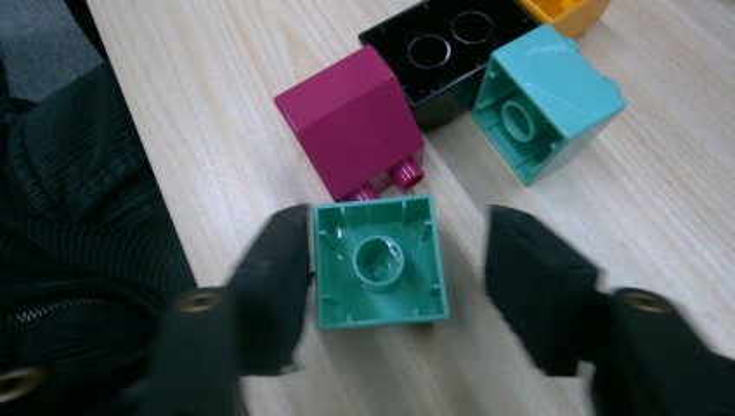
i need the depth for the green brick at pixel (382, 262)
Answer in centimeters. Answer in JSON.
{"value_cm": 10.4}
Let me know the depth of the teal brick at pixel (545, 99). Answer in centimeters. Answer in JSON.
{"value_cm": 9.6}
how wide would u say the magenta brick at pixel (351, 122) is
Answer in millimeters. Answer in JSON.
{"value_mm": 30}
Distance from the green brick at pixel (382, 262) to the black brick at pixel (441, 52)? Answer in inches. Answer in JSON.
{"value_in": 2.6}
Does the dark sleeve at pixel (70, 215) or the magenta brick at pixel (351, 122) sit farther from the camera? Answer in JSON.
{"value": "dark sleeve"}
